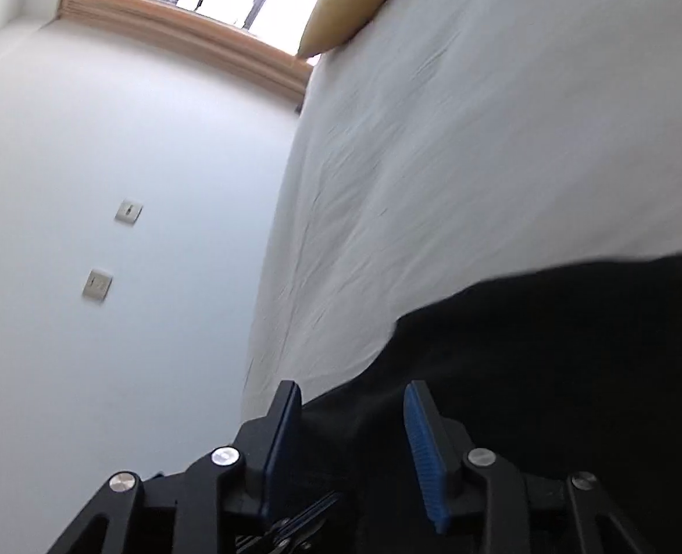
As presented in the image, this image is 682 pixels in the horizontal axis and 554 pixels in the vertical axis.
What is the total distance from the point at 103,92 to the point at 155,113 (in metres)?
0.34

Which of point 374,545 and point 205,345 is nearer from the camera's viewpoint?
point 374,545

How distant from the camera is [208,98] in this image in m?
1.67

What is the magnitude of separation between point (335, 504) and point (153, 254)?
1.24 m

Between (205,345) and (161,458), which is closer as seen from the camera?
(161,458)

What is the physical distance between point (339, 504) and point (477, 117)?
259mm

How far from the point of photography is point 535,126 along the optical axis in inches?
6.55

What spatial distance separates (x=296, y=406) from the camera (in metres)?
0.11

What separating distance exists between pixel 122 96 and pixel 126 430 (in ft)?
4.97

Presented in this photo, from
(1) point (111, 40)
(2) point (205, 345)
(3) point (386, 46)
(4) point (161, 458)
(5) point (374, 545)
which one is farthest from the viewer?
(1) point (111, 40)

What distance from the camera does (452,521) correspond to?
0.192 ft

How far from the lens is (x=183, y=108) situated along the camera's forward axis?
1.54 meters

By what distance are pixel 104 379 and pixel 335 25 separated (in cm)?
117.2

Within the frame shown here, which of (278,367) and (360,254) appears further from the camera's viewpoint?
(278,367)

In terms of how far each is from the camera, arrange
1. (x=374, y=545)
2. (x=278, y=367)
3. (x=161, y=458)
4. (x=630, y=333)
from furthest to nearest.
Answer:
(x=161, y=458), (x=278, y=367), (x=374, y=545), (x=630, y=333)

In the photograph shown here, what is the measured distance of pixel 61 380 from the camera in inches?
32.43

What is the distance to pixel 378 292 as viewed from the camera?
244 mm

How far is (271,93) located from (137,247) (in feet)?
4.43

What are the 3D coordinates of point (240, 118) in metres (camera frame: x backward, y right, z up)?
(-1.736, -0.535, 0.853)

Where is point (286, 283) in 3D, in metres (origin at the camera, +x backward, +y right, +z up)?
(-0.415, -0.064, -0.008)

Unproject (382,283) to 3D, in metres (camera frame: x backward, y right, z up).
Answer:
(-0.244, 0.028, -0.004)

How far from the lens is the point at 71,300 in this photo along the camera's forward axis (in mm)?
944

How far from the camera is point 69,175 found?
42.99 inches
